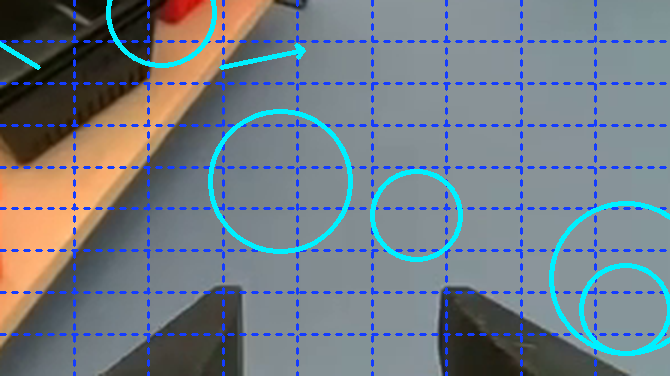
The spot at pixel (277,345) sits 358 millimetres from the camera.
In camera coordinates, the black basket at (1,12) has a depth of 425 millimetres.
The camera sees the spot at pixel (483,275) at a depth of 390 millimetres.
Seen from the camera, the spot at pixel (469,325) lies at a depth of 93 millimetres.
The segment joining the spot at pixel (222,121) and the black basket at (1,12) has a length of 147 millimetres.
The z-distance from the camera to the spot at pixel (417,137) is 451 millimetres.
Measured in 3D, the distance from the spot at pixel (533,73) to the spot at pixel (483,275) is 167 millimetres.
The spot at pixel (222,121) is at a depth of 454 millimetres.
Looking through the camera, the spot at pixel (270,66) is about 487 millimetres away.
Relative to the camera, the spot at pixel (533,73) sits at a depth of 493 millimetres.
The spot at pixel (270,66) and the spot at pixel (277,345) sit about 204 millimetres from each other.
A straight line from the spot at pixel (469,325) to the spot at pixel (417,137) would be 363 millimetres long.
